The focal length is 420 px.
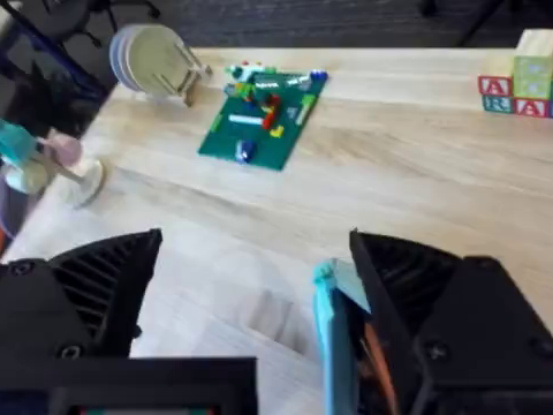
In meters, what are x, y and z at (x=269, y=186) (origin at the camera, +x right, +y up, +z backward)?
(-0.010, 0.028, -0.558)

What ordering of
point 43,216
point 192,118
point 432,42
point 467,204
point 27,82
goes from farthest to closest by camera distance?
point 27,82, point 432,42, point 43,216, point 192,118, point 467,204

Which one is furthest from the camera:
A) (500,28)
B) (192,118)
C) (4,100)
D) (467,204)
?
(4,100)

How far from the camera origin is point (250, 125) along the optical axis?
0.62 m

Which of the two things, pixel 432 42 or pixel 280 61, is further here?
pixel 432 42

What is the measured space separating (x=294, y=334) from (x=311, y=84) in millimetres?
347

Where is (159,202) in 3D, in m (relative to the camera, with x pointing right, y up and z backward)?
(-0.180, 0.008, -0.637)

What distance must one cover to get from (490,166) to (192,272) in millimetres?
366

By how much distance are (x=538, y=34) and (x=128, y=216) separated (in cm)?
56.5

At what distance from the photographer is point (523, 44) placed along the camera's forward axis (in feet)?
1.28

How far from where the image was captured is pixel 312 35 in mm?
2018

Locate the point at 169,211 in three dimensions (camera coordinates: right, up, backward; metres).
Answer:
(-0.159, -0.006, -0.619)

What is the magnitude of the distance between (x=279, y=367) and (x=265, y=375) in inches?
0.68

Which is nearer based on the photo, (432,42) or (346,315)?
(346,315)

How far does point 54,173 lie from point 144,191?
174 millimetres

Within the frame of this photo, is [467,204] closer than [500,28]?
Yes

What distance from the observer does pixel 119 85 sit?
85.6 cm

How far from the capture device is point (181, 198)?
0.62 meters

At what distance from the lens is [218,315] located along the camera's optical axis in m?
0.50

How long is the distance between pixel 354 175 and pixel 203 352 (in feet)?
0.89

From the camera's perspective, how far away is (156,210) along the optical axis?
2.078 ft

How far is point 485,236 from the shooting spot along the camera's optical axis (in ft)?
1.36

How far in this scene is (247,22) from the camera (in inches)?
91.27
